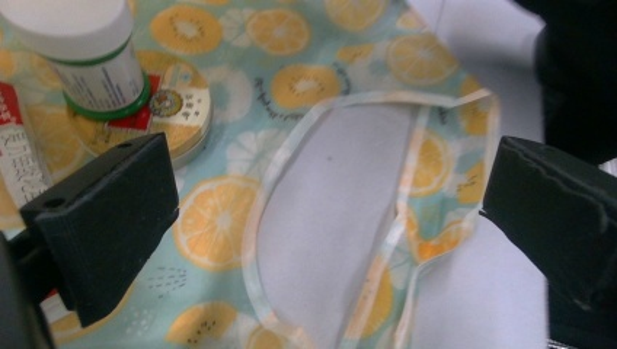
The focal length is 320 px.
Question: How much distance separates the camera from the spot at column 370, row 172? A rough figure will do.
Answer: Depth: 20 cm.

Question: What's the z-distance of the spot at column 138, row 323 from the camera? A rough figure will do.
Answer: I'd estimate 14 cm.

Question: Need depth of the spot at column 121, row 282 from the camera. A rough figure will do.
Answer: Approximately 7 cm.

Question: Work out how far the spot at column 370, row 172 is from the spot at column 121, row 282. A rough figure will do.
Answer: approx 16 cm

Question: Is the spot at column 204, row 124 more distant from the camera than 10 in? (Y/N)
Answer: N

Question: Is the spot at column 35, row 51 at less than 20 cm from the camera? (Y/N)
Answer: Y

